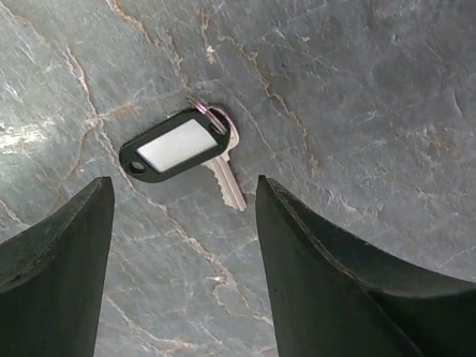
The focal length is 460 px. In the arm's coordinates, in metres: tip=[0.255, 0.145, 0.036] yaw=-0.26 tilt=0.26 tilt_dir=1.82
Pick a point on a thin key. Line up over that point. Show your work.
Thin key: pixel (219, 164)
Where the gripper would land: (192, 143)
Gap right in the image ≈ 0.009 m
Gap up in the image ≈ -0.011 m
Image right, in the arm's axes = (cos(yaw), sin(yaw)) = (cos(-0.26), sin(-0.26)) = (0.966, -0.257)
Image up, in the arm's axes = (-sin(yaw), cos(yaw)) = (0.257, 0.966)
Move = gap right × image right + gap up × image up = 0.009 × (0.966, -0.257) + (-0.011) × (0.257, 0.966) = (0.006, -0.013) m
Target = tip + move = (0.255, 0.145) + (0.006, -0.013) = (0.261, 0.132) m
Length of the move = √(0.006² + (-0.013)²) = 0.014 m
Lined up already (within 0.02 m)? 0.014 < 0.02, so yes
